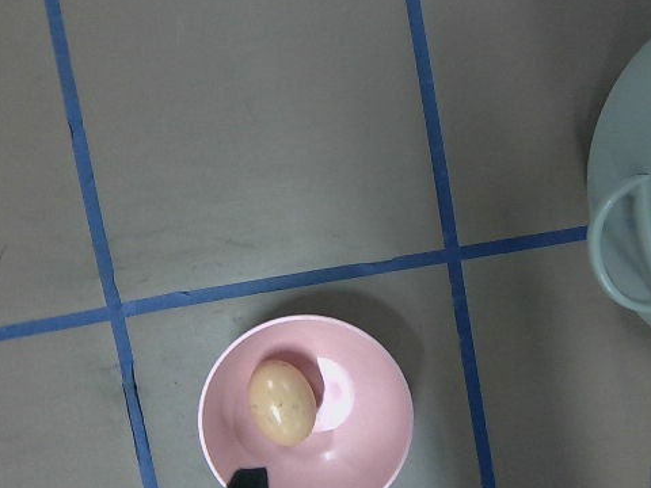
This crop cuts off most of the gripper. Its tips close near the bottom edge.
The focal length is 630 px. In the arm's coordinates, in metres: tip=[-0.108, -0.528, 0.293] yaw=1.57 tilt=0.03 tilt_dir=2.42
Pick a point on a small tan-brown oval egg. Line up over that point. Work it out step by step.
Small tan-brown oval egg: at (281, 393)
Where the gripper would land: (415, 303)
Gap right in the picture: about -0.089 m
Gap up in the picture: about -0.053 m
Picture right, in the arm's axes = (cos(yaw), sin(yaw)) = (cos(1.57), sin(1.57)) = (0.001, 1.000)
Picture up, in the arm's axes = (-sin(yaw), cos(yaw)) = (-1.000, 0.001)
Move = gap right * picture right + gap up * picture up = -0.089 * (0.001, 1.000) + (-0.053) * (-1.000, 0.001) = (0.053, -0.089) m
Target = tip + move = (-0.108, -0.528) + (0.053, -0.089) = (-0.055, -0.617) m
Length of the move = sqrt(0.053^2 + (-0.089)^2) = 0.104 m
Lined up before the move (within 0.02 m)? 0.104 >= 0.02, so no
